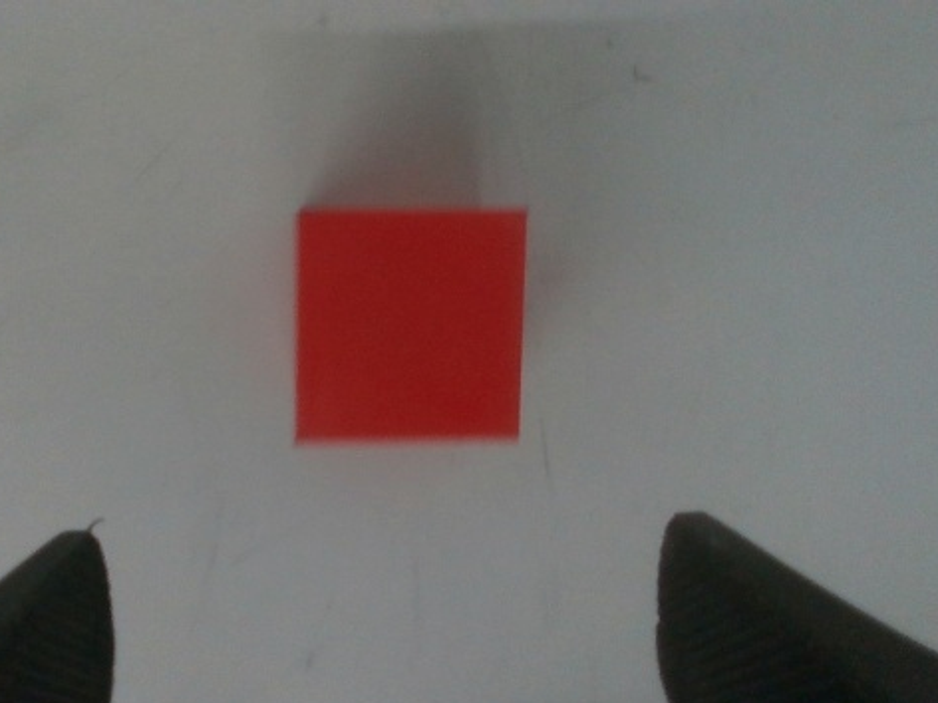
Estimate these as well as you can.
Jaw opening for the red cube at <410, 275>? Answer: My estimate is 4.8cm.
